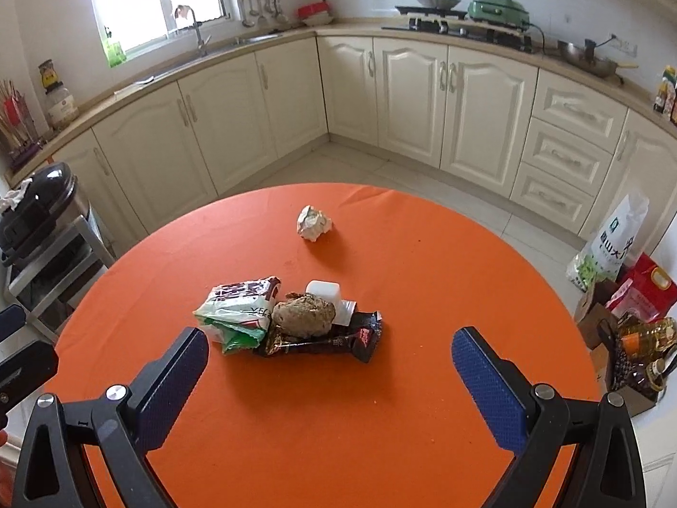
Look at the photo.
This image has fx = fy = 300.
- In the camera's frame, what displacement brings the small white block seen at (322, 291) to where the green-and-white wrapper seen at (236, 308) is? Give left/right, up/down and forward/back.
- Left: 67 mm, down: 14 mm and back: 5 mm
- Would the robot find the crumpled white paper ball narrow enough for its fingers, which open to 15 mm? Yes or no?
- No
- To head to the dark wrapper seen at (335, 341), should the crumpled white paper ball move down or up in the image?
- Down
